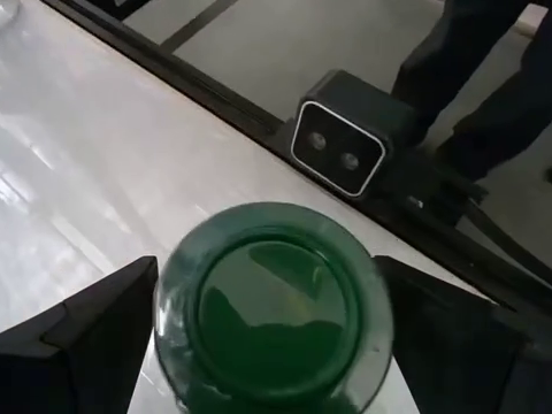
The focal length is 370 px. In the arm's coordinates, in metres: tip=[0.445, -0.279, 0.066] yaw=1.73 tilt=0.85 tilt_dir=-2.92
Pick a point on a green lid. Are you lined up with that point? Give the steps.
Green lid: at (166, 344)
Spot straight below the gripper: (269, 275)
Error right in the image: about -0.022 m
Error up in the image: about -0.023 m
Image right, in the arm's axes = (cos(yaw), sin(yaw)) = (cos(1.73), sin(1.73)) = (-0.159, 0.987)
Image up, in the arm's axes = (-sin(yaw), cos(yaw)) = (-0.987, -0.159)
Move = error right * image right + error up * image up = -0.022 * (-0.159, 0.987) + (-0.023) * (-0.987, -0.159) = (0.026, -0.018) m
Goal = tip + move = (0.445, -0.279) + (0.026, -0.018) = (0.471, -0.297) m
Distance to move = sqrt(0.026^2 + (-0.018)^2) = 0.032 m
Lined up (within 0.02 m)? 0.032 >= 0.02, so no
